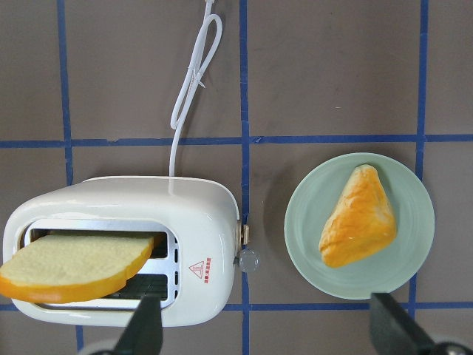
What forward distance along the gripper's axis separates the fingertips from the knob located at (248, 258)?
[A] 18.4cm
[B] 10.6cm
A
